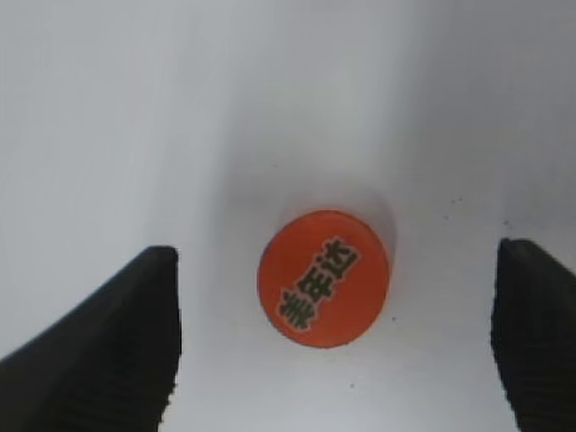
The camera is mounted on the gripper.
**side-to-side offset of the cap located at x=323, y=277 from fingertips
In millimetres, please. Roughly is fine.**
3 millimeters to the left.

